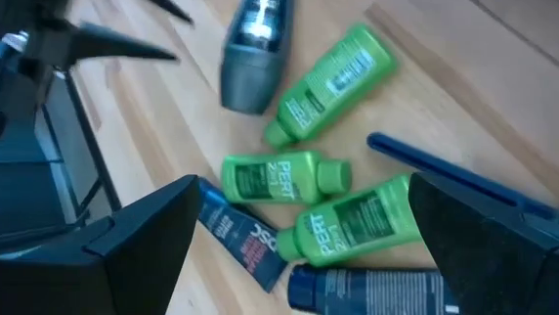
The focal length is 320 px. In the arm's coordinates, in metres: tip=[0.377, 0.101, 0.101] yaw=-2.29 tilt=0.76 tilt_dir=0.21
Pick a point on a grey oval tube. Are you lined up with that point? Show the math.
Grey oval tube: at (254, 51)
Spot straight below the gripper: (394, 179)
Gap right in the picture ≈ -0.090 m
Gap up in the picture ≈ 0.086 m
Picture right, in the arm's axes = (cos(yaw), sin(yaw)) = (cos(-2.29), sin(-2.29)) = (-0.659, -0.752)
Picture up, in the arm's axes = (-sin(yaw), cos(yaw)) = (0.752, -0.659)
Move = gap right * picture right + gap up * picture up = -0.090 * (-0.659, -0.752) + 0.086 * (0.752, -0.659) = (0.124, 0.011) m
New position = tip + move = (0.377, 0.101) + (0.124, 0.011) = (0.501, 0.112) m
Length of the move = sqrt(0.124^2 + 0.011^2) = 0.124 m
Lined up (within 0.02 m)? 0.124 >= 0.02, so no
